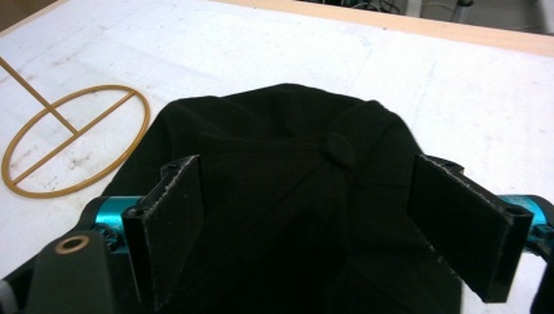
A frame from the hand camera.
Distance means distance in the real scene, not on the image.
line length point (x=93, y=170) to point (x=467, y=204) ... 308 mm.
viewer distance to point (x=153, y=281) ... 65 mm.
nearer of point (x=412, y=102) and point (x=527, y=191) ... Point (x=527, y=191).
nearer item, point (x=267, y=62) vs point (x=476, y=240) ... Point (x=476, y=240).
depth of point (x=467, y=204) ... 75 mm.
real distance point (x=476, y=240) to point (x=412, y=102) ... 238 mm.
